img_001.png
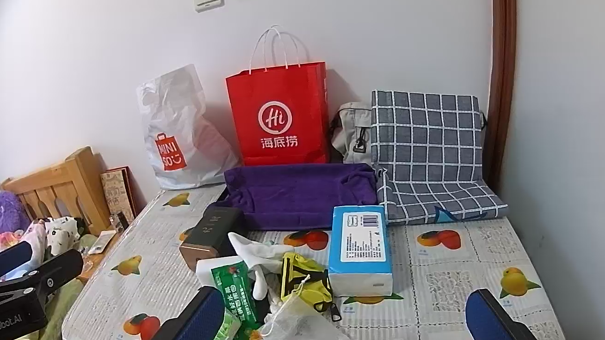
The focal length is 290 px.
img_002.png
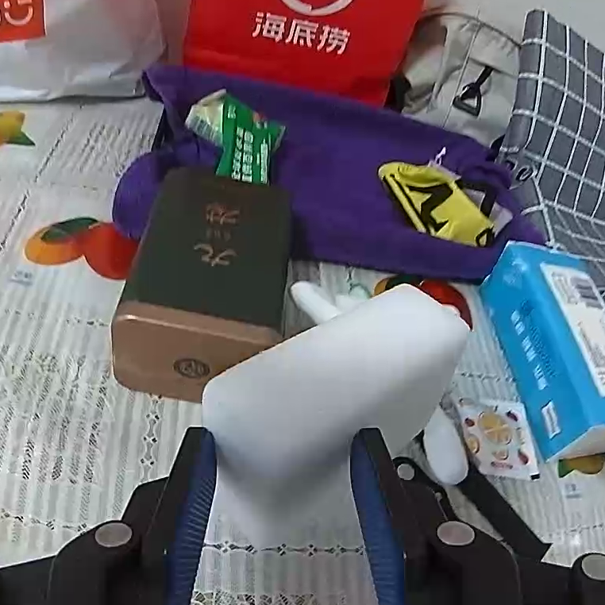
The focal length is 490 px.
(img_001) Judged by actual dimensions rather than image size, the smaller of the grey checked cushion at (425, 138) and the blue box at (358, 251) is the blue box.
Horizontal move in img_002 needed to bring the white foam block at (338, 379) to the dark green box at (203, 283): left.
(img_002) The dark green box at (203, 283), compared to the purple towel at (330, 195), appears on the left side in the image.
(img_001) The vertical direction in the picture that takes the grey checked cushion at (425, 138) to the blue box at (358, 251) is down.
